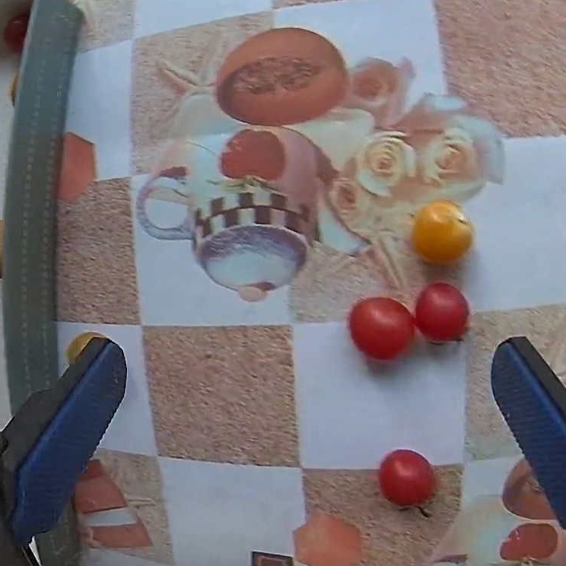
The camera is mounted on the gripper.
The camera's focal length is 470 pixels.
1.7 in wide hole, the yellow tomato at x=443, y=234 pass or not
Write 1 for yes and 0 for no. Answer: 1
